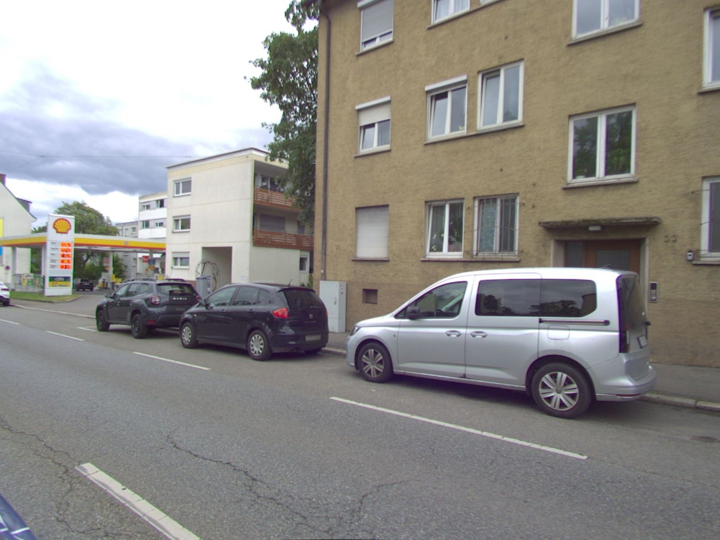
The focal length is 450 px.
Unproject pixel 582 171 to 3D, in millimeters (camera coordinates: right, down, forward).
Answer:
(4526, -1954, 9344)

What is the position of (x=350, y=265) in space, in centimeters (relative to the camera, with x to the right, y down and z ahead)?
(-28, -13, 1279)

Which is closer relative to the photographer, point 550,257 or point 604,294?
point 604,294

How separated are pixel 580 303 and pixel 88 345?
11.0m

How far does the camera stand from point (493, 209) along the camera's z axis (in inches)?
412

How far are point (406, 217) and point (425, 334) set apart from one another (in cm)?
561

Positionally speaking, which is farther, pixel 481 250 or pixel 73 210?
pixel 73 210

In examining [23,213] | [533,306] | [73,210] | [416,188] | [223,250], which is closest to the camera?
[533,306]

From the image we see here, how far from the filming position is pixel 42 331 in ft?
46.1

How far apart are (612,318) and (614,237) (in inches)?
169

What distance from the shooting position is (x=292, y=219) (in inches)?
1312

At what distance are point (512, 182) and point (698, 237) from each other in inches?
135

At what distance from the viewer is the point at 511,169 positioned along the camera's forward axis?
9958mm

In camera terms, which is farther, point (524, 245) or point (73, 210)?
point (73, 210)

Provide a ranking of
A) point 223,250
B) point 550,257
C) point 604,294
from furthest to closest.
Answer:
point 223,250, point 550,257, point 604,294

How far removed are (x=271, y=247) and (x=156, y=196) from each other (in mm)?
41107

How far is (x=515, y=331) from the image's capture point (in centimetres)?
577

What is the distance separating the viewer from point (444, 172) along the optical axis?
1099cm

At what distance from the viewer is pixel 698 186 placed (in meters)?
7.96

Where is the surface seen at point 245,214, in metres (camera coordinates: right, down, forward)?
(-7.37, -3.49, 28.67)

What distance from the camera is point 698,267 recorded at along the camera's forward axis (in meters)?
7.95

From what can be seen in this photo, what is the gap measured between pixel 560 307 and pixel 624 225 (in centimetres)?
425

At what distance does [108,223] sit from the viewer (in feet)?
240
